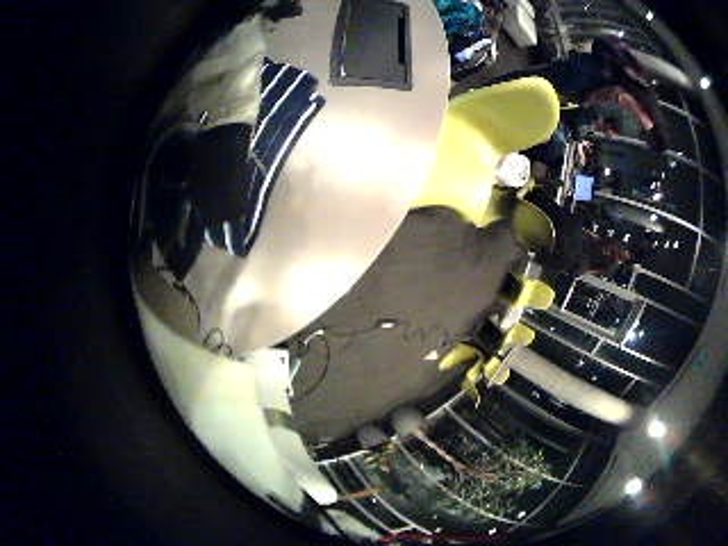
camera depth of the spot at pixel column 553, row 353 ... 4.084 m
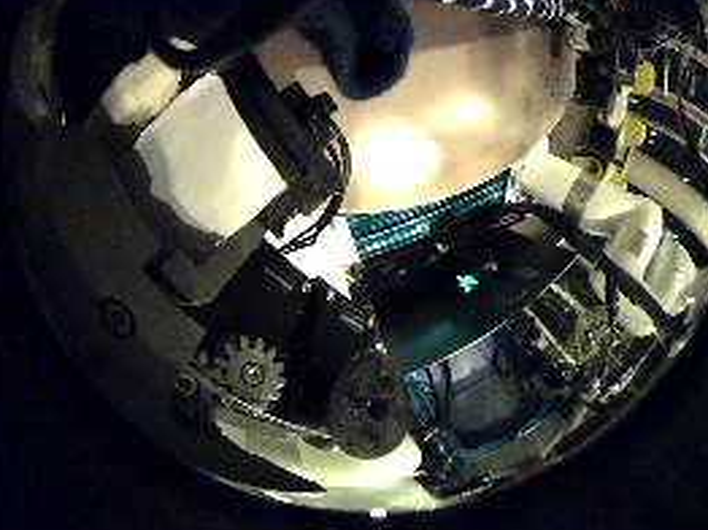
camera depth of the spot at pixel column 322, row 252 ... 0.295 m
